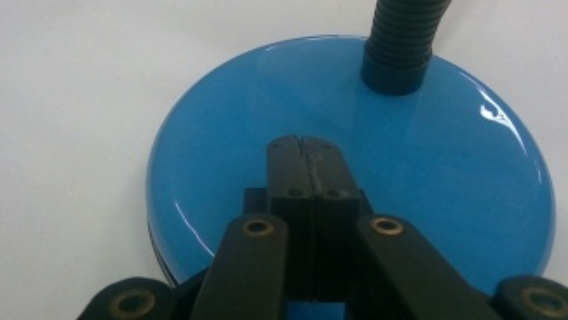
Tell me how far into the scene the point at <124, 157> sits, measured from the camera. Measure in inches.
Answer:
6.2 inches
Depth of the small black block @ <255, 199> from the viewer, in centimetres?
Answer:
9.9 centimetres
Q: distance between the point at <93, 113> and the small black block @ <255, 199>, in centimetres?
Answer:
11.4 centimetres
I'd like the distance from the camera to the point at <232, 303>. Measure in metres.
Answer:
0.053 metres
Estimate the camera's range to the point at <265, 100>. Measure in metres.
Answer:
0.143 metres
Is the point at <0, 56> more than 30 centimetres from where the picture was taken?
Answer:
No
